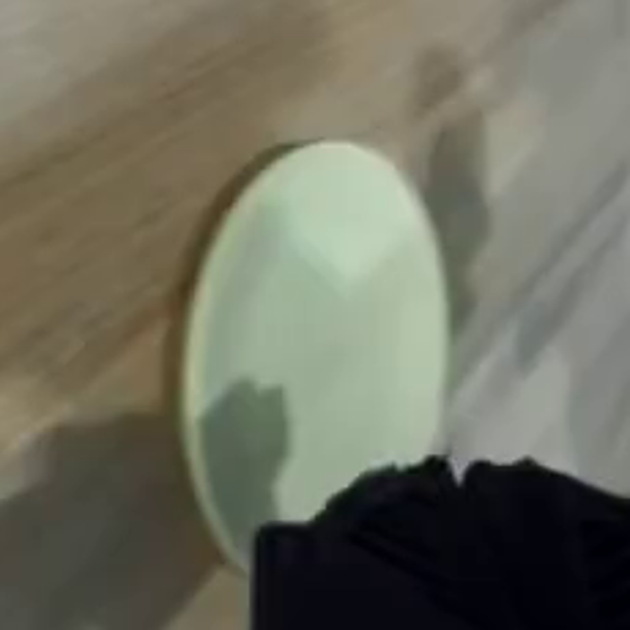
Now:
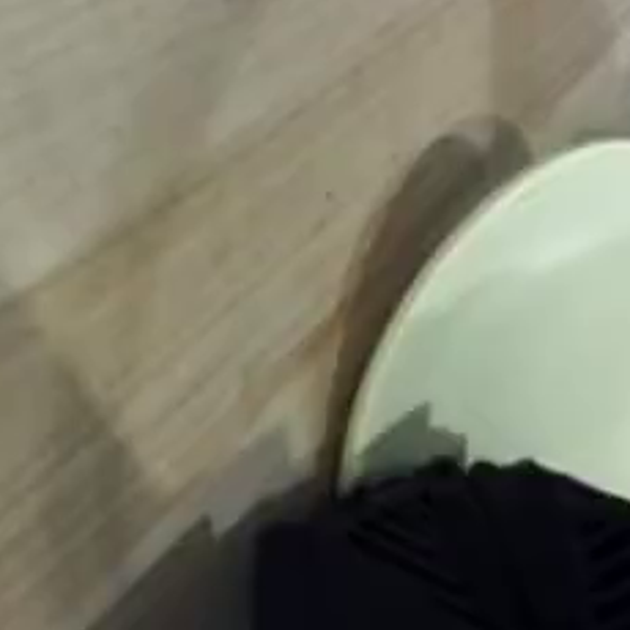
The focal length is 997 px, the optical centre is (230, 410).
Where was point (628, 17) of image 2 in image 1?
[488, 55]
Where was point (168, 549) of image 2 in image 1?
[22, 466]
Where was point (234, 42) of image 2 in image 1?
[45, 71]
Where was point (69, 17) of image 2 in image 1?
out of view
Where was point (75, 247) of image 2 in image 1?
out of view
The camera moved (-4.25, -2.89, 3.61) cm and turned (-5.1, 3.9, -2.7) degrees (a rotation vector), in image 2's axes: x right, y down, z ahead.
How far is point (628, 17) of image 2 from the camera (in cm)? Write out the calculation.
Match in image 1: (488, 55)
Lens distortion: small
Corrected for the turn = (488, 55) rotated by (5.1, -3.9, 2.7) degrees = (443, -30)
Parallax in x = 443 - 628 = -185 px
Pixels from centre = 443 - 230 = 213 px
Depth = (focal length * move right - pixels from centre * move ahead) / parallax = (997 * (-4.25) - 213 * 3.61) / (-185) = (-4237.25 - 768.93) / (-185) = -5006.18 / (-185) = 27.1 cm
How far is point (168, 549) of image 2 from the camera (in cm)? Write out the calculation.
Match in image 1: (22, 466)
Lens distortion: small
Corrected for the turn = (22, 466) rotated by (5.1, -3.9, 2.7) degrees = (-50, 366)
Parallax in x = -50 - 168 = -218 px
Pixels from centre = -50 - 230 = -280 px
Depth = (focal length * move right - pixels from centre * move ahead) / parallax = (997 * (-4.25) - (-280) * 3.61) / (-218) = (-4237.25 - (-1010.8)) / (-218) = -3226.45 / (-218) = 14.8 cm
